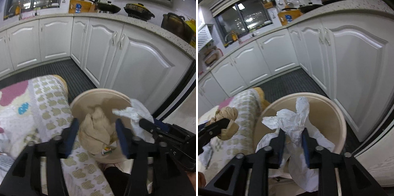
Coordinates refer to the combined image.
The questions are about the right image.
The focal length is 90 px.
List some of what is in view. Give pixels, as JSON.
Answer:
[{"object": "dark window", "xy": [244, 18]}, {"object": "sink faucet", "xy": [226, 38]}]

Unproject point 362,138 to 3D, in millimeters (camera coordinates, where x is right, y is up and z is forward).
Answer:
(413, -234, 417)

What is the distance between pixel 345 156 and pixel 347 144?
1.898 feet

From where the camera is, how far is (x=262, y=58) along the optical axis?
1238 mm

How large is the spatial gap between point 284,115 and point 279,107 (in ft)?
0.687

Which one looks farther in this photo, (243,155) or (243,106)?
(243,106)

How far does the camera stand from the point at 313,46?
66.1 cm

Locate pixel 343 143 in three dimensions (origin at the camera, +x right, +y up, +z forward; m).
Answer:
(0.107, -0.097, 0.169)

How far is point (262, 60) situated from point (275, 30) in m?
0.496

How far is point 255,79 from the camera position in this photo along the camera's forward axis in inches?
55.09

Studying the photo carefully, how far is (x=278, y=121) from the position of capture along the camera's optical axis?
120mm

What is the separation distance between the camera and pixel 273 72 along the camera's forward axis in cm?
141.8

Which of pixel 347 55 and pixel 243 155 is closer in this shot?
pixel 243 155

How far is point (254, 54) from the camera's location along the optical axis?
1.155 meters

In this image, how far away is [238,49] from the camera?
101.2 centimetres

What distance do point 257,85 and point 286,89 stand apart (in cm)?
60.5

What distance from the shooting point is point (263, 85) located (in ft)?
4.662

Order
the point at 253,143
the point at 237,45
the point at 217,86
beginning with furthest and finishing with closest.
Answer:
the point at 237,45, the point at 217,86, the point at 253,143
